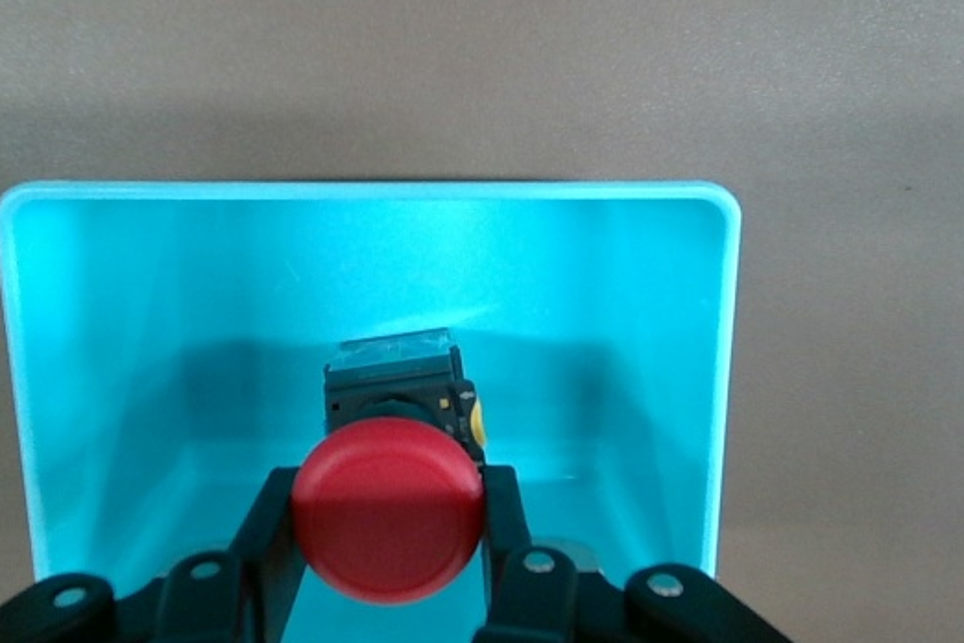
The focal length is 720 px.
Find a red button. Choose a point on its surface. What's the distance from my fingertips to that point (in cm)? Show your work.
Where the fingertips would meet: at (392, 507), depth ~ 16.4 cm
Red button: at (390, 512), depth ~ 13.8 cm
Ahead = object depth - fingertip depth = 13.8 - 16.4 = -2.6 cm
Right of the fingertips ~ 0.1 cm
Down from the fingertips ~ -0.9 cm
Straight-line distance = sqrt(ahead**2 + right**2 + down**2) = sqrt((-2.6)**2 + 0.1**2 + (-0.9)**2) = 2.8 cm
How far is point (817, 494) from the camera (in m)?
0.225
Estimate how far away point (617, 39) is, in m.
0.199
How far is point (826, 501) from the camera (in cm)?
22.6
